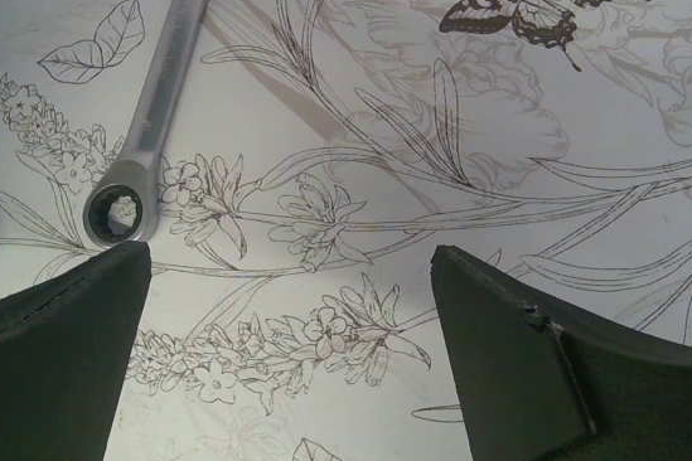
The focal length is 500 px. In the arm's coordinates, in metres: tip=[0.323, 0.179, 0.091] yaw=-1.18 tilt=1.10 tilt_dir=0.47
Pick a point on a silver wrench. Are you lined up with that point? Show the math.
Silver wrench: at (132, 174)
Where the gripper would land, going straight down: (315, 272)
Error right in the image: about -0.087 m
Error up in the image: about 0.048 m
Image right, in the arm's axes = (cos(yaw), sin(yaw)) = (cos(-1.18), sin(-1.18)) = (0.381, -0.925)
Image up, in the arm's axes = (-sin(yaw), cos(yaw)) = (0.925, 0.381)
Move = error right * image right + error up * image up = -0.087 * (0.381, -0.925) + 0.048 * (0.925, 0.381) = (0.011, 0.099) m
Goal = tip + move = (0.323, 0.179) + (0.011, 0.099) = (0.334, 0.278) m
Distance to move = sqrt(0.011^2 + 0.099^2) = 0.100 m
Lined up (within 0.02 m)? 0.100 >= 0.02, so no
